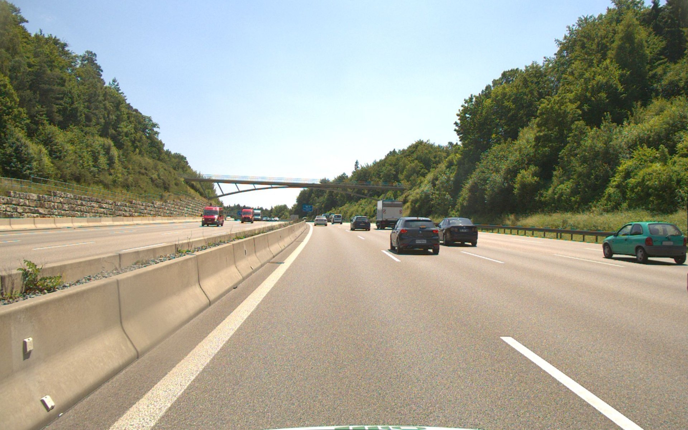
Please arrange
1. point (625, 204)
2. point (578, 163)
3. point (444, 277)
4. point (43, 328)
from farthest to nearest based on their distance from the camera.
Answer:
point (578, 163) → point (625, 204) → point (444, 277) → point (43, 328)

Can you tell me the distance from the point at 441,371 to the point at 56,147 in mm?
74810

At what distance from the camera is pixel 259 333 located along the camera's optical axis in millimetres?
7511

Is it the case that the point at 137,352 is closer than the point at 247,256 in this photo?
Yes

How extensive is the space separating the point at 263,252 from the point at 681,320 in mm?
12062

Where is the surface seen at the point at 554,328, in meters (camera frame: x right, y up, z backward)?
(2.86, -1.55, -8.06)

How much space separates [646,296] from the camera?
1124cm

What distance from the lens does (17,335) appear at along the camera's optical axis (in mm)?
4020

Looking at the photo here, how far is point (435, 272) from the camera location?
15.5 m

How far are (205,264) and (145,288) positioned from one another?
3.18 meters

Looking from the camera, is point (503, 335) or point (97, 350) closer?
point (97, 350)

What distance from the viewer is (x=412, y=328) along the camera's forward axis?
7945 millimetres

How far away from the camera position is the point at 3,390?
12.5ft

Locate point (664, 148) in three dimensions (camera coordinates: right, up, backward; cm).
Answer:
(2838, 543, -5219)

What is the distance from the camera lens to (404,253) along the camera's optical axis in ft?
72.0

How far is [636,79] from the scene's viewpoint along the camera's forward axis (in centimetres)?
7203

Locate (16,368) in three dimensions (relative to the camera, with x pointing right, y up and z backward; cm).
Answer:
(-228, -103, -397)

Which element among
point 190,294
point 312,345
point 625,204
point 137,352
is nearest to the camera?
point 137,352

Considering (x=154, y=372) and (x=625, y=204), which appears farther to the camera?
(x=625, y=204)

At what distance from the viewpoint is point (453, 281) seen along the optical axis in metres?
13.5

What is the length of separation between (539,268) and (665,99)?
192 ft

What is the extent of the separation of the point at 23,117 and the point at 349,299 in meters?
71.4

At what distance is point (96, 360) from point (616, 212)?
48.1m
